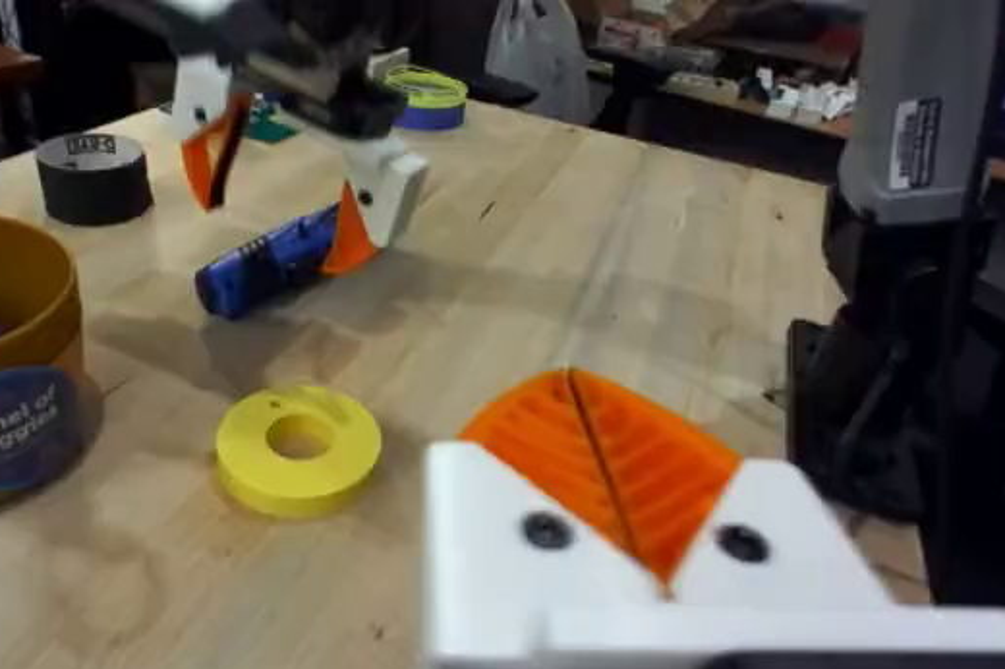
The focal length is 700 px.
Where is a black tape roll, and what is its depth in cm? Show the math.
Pixel: (91, 165)
Endpoints: (42, 185), (145, 172)
Span in the image = sqrt((145 - 42)^2 + (185 - 172)^2) = 104 px
Actual span ≈ 8.2 cm
Depth = focal length * actual span / span in the image = 700 * 8.2 / 104 = 55.2 cm
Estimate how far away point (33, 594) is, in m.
0.310
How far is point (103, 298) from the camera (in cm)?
50.4
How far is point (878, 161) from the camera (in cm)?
36.8
